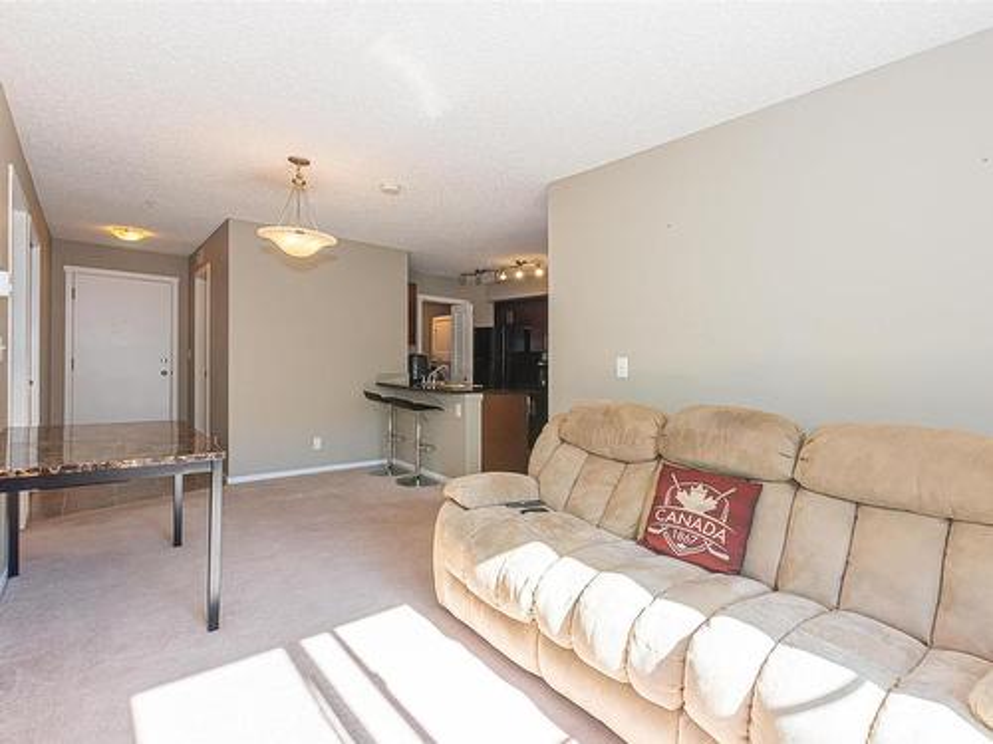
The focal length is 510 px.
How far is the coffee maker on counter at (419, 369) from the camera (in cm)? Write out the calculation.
Endpoints: (419, 352), (419, 387)
Actual size ≈ 39.6 cm
Size in the image = 387 - 352 = 35 px
Depth = focal length × actual size / size in the image = 510 × 39.6 / 35 = 577.0 cm
